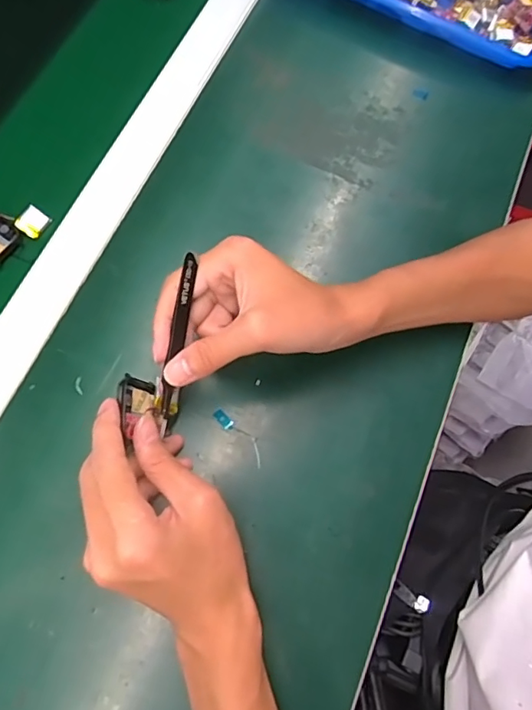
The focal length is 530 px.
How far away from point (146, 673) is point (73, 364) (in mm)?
212

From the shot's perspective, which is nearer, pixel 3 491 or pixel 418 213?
pixel 3 491

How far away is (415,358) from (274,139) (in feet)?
0.747

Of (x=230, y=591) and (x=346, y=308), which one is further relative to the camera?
(x=346, y=308)

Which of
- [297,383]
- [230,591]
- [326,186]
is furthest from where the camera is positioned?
[326,186]

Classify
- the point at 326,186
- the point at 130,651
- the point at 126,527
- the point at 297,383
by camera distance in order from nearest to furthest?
1. the point at 126,527
2. the point at 130,651
3. the point at 297,383
4. the point at 326,186

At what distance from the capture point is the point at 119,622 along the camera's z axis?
1.116 ft

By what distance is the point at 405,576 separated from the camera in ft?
1.586

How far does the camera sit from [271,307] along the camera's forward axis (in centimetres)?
32.4

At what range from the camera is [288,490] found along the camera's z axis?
1.232 ft

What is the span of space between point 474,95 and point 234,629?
0.511 m

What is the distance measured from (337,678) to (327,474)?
0.423 ft

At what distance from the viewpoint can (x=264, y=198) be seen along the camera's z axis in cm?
44.5

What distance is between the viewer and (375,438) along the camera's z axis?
397mm

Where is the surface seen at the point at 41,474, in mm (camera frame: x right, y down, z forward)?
(-157, 83, 366)

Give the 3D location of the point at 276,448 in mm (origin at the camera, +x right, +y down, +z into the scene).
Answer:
(8, 68, 384)

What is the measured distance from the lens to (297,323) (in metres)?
0.329

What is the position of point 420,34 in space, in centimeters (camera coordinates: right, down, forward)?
(15.5, -32.1, 52.7)

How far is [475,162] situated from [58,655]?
1.667 ft

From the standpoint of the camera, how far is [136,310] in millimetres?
413

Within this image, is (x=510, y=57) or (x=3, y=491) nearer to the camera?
(x=3, y=491)

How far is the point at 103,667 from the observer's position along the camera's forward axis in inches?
13.06

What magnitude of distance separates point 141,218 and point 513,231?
29.0cm
